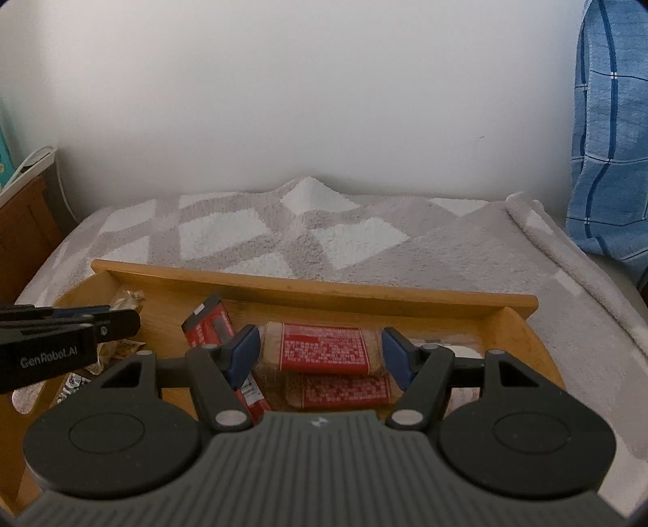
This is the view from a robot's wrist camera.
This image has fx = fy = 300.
From where the picture was taken, the matching red packet at [344, 391] is about 5.3 in away.
Of the two, the red-labelled snack packet at [322, 351] and the patterned blanket at [243, 235], the one nearest the camera is the red-labelled snack packet.
The actual distance between the tray at [324, 286] and the matching red packet at [344, 391] is close to 3.0 in.
Between the red-labelled snack packet at [322, 351] and the dark red packet at [211, 324], the distance is 3.2 in.
